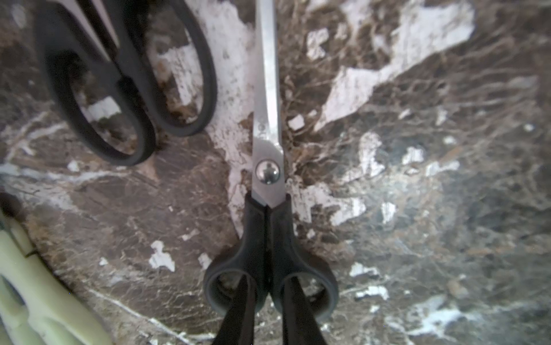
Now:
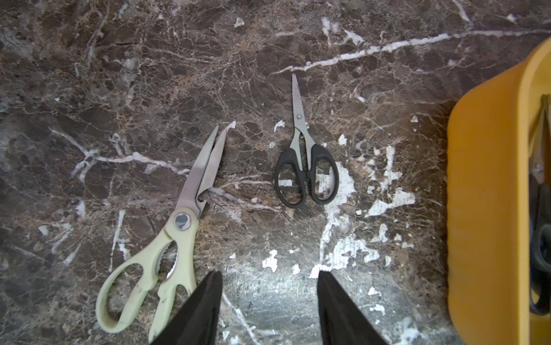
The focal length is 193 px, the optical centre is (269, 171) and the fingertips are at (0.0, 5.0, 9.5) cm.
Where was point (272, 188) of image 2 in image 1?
[81, 131]
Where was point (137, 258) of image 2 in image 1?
out of view
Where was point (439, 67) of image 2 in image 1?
out of view
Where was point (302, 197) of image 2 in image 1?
[154, 132]
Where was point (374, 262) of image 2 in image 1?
[355, 221]
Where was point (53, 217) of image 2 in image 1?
out of view
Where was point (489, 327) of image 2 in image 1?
out of view
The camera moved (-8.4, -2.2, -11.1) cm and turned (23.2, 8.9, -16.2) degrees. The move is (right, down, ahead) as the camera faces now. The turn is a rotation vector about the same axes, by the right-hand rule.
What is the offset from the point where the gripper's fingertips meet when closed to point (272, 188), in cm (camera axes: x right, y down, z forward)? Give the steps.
Match in image 1: (81, 131)
Lens distortion: small
Corrected for the turn = (81, 131) rotated by (-23.2, -8.9, 16.2) degrees = (38, 147)
Shift in x = 38 - 272 = -234 px
Pixels from centre = 38 - 269 = -231 px
Depth = (focal length * move right - pixels from centre * move ahead) / shift = (193 * (-8.4) - (-231) * (-11.1)) / (-234) = (-1621.2 - 2564.1) / (-234) = -4185.3 / (-234) = 17.9 cm
Right of the camera: about 0.3 cm
Down from the camera: about 1.4 cm
From the fingertips = (right, down, depth) - fingertips = (0.3, 1.4, 17.9) - (0.0, 5.0, 9.5) = (0.3, -3.6, 8.4) cm
Between the fingers? no
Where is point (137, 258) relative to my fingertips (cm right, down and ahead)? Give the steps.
Match in image 1: out of view, so can't triangulate
Estimated depth: about 16.9 cm
Right of the camera: about -11.6 cm
Down from the camera: about 7.1 cm
From the fingertips = (right, down, depth) - fingertips = (-11.6, 7.1, 16.9) - (0.0, 5.0, 9.5) = (-11.6, 2.1, 7.4) cm
Between the fingers? no
